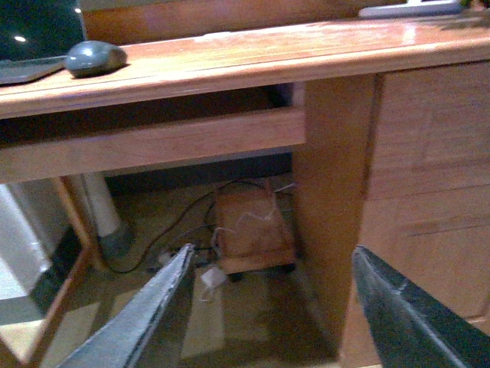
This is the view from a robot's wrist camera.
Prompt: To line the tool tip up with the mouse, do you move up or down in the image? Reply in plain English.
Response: Direction: up.

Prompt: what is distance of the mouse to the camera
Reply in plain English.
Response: About 38.6 cm.

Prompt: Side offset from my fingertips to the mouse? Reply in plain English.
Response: 20.6 cm left, roughly.

